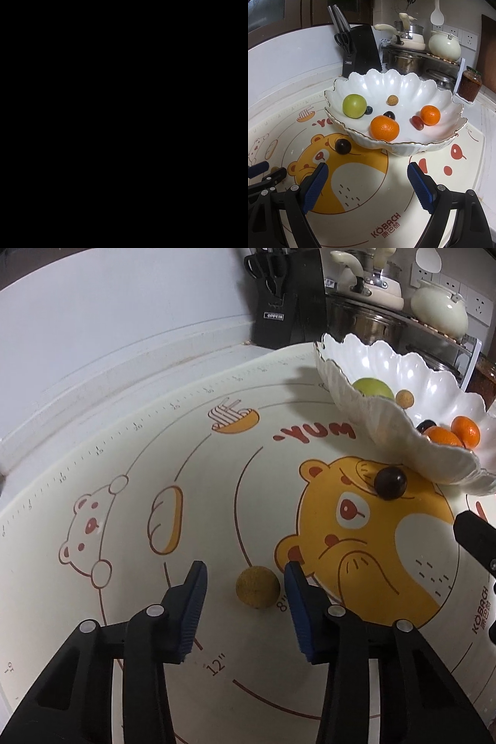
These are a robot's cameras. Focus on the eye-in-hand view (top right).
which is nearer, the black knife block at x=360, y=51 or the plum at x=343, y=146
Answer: Looks like the plum.
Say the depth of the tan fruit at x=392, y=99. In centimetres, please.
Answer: Around 27.4 cm.
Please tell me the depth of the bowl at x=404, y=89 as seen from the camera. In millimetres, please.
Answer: 324 mm from the camera.
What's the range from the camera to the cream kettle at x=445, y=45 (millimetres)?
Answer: Close to 338 mm.
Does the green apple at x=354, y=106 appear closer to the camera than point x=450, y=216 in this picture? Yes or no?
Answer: no
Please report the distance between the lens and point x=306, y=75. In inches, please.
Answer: Maybe 15.5 in.
